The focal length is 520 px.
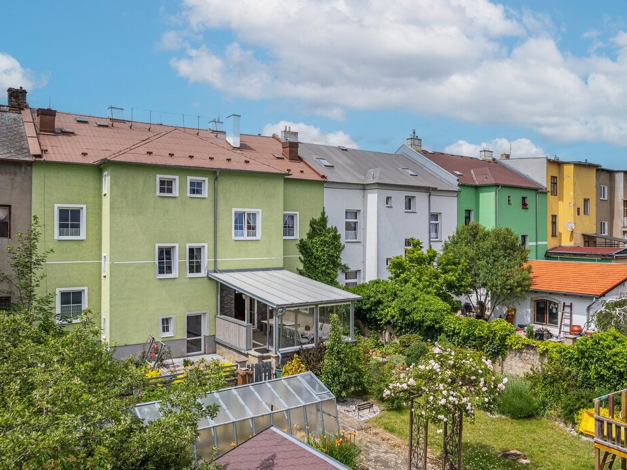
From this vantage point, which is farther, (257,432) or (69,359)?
(257,432)

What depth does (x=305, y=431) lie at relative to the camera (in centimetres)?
1431

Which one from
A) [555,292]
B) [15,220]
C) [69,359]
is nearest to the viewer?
[69,359]

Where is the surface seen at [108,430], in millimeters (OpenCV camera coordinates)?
(-2676, 2568, 6985)

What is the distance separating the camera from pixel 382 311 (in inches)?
988

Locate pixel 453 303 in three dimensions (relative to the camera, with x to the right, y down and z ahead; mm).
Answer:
(7433, 3655, 27361)

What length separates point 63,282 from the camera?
879 inches

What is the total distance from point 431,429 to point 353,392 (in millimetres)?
3877

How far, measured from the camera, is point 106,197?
73.0 ft

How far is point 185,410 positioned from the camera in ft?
26.4

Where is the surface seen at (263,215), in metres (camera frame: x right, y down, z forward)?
(-2.42, -0.96, 25.51)

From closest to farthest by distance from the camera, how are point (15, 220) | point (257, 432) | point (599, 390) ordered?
point (257, 432) → point (599, 390) → point (15, 220)

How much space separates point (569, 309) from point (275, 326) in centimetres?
1590

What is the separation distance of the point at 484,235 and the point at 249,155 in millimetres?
13948

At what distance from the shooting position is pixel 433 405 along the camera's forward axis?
12698 mm

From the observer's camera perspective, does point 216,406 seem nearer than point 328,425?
Yes

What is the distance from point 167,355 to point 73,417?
1567 centimetres

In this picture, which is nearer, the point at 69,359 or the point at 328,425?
the point at 69,359

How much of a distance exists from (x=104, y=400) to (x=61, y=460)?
4.92 feet

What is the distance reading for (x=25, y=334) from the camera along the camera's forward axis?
10.1m

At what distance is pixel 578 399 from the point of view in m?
16.7

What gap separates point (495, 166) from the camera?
133 feet

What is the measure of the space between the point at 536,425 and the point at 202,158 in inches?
690
